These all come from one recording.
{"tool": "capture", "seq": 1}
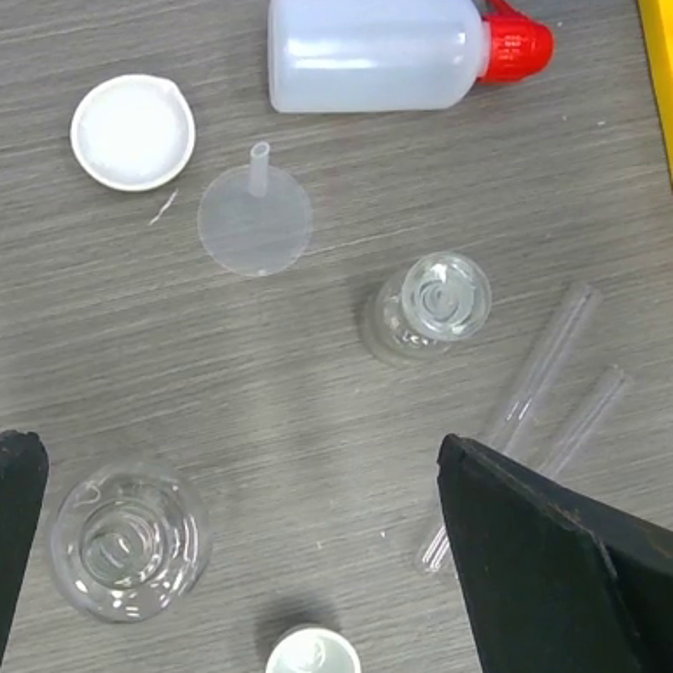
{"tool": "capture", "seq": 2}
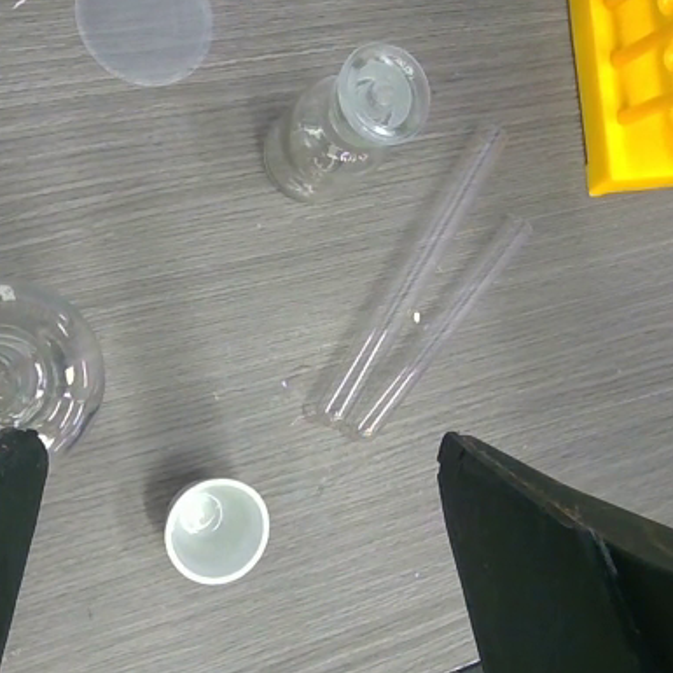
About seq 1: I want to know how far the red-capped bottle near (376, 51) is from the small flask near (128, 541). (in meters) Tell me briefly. The distance from the red-capped bottle near (376, 51) to the small flask near (128, 541) is 0.266 m.
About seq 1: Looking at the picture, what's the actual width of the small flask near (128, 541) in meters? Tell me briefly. Width-wise, the small flask near (128, 541) comes in at 0.072 m.
